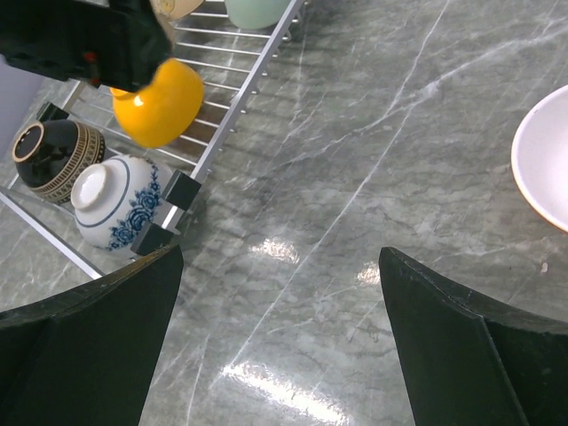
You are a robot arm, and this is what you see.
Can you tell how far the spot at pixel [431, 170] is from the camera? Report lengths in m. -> Close to 0.307 m.
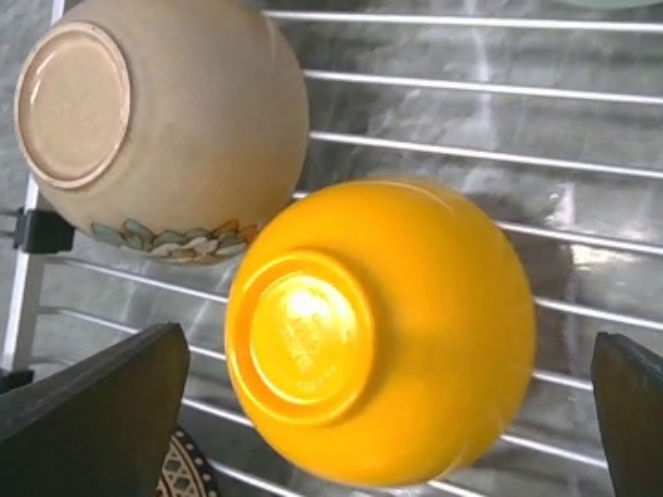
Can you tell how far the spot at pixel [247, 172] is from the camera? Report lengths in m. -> Close to 0.268 m.
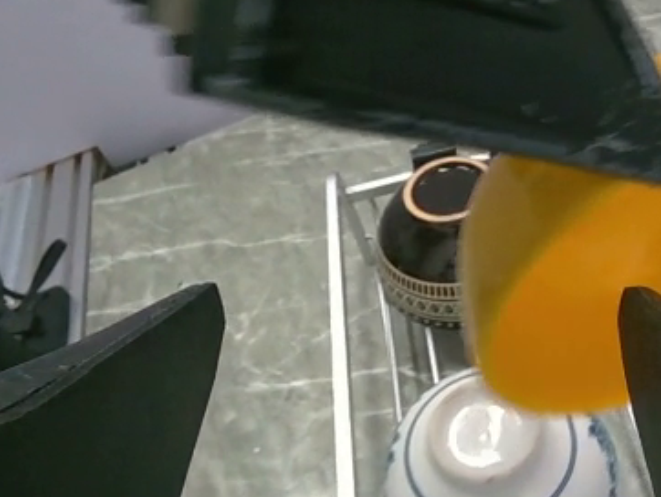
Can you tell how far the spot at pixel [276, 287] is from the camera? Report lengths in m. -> Close to 0.548 m.
